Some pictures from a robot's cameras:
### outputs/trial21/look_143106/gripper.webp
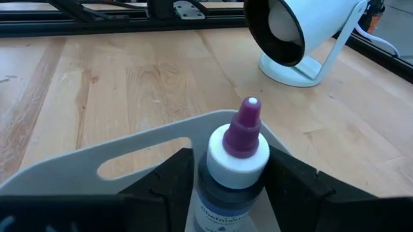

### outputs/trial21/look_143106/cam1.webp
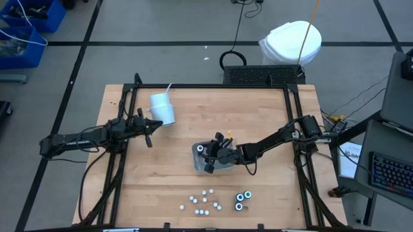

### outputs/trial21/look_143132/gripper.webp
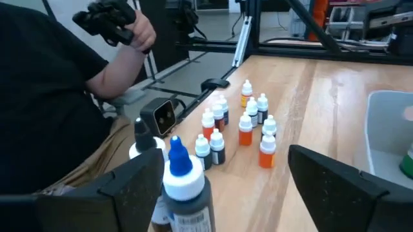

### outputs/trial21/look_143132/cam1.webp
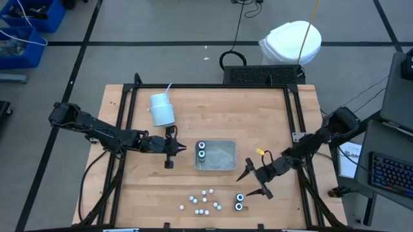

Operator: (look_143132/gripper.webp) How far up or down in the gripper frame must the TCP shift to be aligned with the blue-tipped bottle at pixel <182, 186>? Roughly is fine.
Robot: 3 cm down.
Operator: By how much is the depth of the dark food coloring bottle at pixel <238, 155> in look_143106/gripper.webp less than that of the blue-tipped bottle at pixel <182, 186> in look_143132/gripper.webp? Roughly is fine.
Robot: 4 cm.
